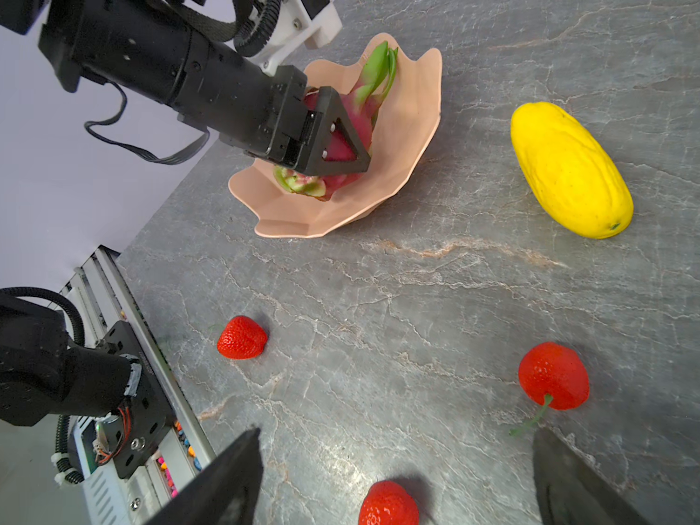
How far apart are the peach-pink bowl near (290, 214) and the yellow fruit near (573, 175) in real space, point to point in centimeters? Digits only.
27.1
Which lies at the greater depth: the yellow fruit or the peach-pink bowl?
peach-pink bowl
